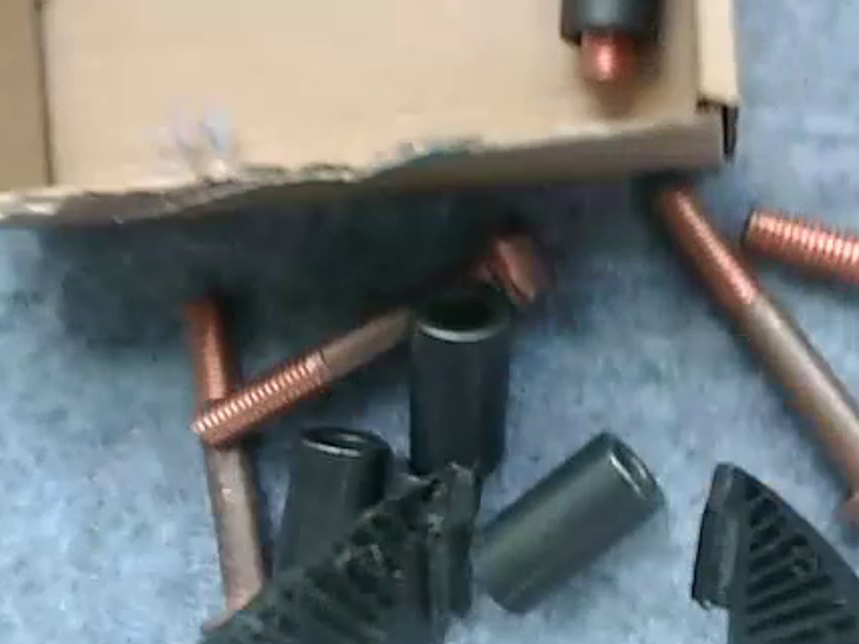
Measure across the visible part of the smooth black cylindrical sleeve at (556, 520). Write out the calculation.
Real size ≈ 1.7 cm
Endpoints: (531, 488), (591, 564)
Size in pixels = √((591 - 531)² + (564 - 488)²) = 97 px
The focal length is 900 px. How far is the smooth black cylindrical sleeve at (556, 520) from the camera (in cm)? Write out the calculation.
Distance from the camera = focal length · real size / size in pixels = 900 · 1.7 / 97 = 15.8 cm
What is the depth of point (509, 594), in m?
0.162
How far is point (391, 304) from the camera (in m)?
0.181
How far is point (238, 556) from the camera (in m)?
0.178
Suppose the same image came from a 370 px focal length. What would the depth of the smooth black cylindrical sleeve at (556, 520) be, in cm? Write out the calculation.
Distance from the camera = focal length · real size / size in pixels = 370 · 1.7 / 97 = 6.5 cm
